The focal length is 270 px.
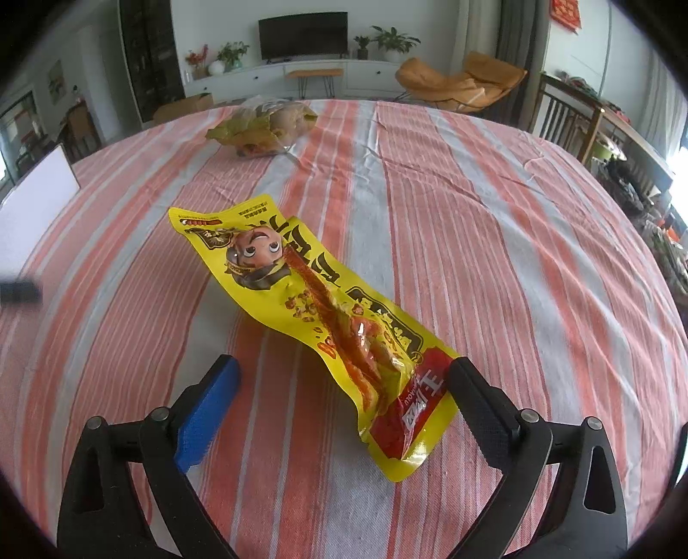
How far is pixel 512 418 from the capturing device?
0.06 meters

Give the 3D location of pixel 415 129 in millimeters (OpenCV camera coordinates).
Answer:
(97, -202, 293)

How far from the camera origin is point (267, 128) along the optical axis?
189 millimetres

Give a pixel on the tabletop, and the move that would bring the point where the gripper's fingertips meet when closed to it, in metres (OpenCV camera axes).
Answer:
[494,240], offset (0.110, -0.069, 0.038)

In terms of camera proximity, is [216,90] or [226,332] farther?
[216,90]

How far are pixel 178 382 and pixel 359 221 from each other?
148 mm

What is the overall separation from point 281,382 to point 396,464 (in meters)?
0.06

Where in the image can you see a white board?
(30,206)

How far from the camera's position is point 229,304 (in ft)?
0.45

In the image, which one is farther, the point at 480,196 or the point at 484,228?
the point at 480,196

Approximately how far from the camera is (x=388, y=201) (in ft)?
0.62

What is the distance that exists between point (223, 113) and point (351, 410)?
49.7cm

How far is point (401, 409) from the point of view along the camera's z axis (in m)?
0.09

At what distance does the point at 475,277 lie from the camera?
14.8 centimetres

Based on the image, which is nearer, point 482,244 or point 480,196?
point 482,244

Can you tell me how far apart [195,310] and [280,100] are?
219mm

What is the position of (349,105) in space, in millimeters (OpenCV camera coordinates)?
(14, -288, 356)

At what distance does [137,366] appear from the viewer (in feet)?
0.37

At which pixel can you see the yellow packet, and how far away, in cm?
(318, 318), 10.3 cm

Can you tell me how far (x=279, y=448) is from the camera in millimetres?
95
